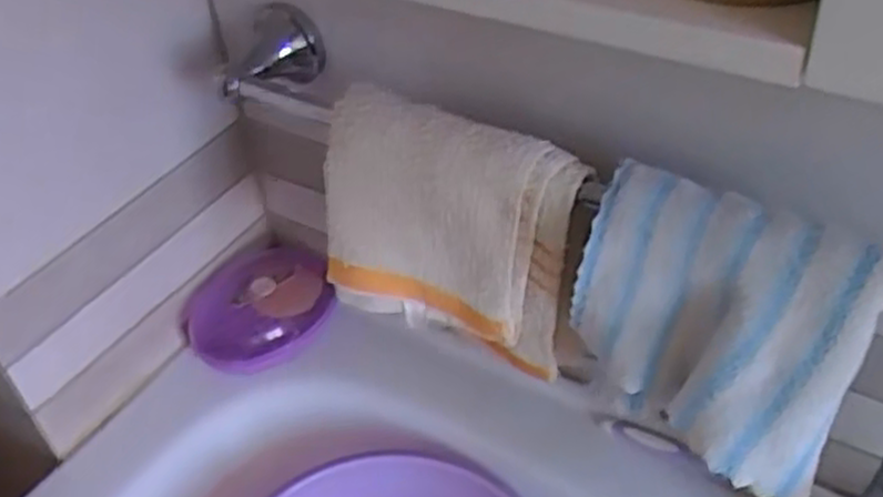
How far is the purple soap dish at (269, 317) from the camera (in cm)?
73.9
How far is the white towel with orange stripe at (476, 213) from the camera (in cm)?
53.1
